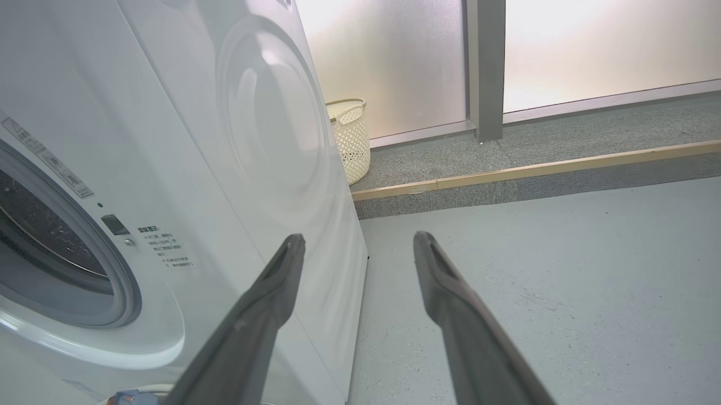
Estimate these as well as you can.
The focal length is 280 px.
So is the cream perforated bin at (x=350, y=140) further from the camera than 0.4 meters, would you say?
yes
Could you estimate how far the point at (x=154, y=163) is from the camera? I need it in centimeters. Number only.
20.6
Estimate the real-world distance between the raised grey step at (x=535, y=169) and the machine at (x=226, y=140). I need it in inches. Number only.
35.8
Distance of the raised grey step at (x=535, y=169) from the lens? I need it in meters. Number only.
0.867
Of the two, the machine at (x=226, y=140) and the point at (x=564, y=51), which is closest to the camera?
machine at (x=226, y=140)
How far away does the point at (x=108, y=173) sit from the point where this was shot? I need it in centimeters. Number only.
21.0
